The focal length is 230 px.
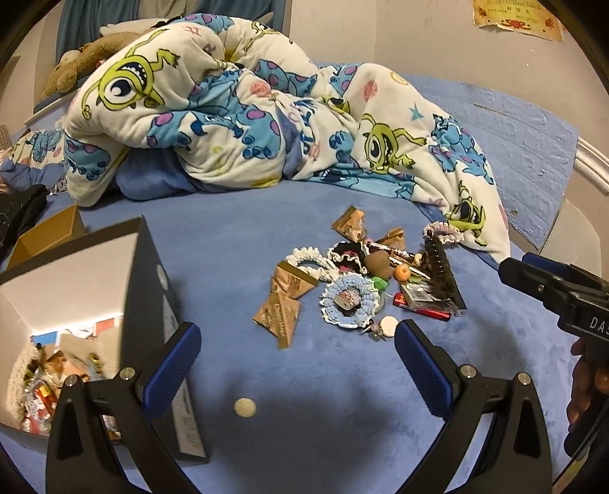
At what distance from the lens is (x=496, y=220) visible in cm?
33.2

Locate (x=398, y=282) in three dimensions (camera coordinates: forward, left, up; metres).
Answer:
(0.302, -0.138, -0.039)

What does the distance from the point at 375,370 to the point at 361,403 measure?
0.127 feet

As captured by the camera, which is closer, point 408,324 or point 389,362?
point 408,324

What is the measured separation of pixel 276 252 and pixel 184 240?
0.163 m

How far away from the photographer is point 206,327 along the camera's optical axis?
0.780 feet

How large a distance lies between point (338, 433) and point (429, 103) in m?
0.808

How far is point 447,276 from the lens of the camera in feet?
0.854

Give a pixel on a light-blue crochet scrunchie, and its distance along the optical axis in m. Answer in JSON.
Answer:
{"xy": [350, 300], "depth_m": 0.238}

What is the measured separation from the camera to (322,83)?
1.830 ft

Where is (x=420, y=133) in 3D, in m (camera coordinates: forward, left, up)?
(0.509, -0.331, 0.329)

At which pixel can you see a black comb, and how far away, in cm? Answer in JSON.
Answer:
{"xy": [442, 274], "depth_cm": 26.5}

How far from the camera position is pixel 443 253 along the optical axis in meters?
0.298

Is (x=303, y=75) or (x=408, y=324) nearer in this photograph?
(x=408, y=324)

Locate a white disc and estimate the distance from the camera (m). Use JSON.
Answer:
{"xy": [389, 326], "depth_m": 0.239}

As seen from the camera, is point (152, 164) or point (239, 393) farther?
point (152, 164)

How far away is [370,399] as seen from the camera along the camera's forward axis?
7.05 inches

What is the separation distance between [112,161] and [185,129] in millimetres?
235

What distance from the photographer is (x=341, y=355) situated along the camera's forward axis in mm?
218

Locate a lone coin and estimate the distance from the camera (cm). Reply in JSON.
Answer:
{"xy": [244, 407], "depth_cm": 16.6}

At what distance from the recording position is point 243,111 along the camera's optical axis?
1.557 feet
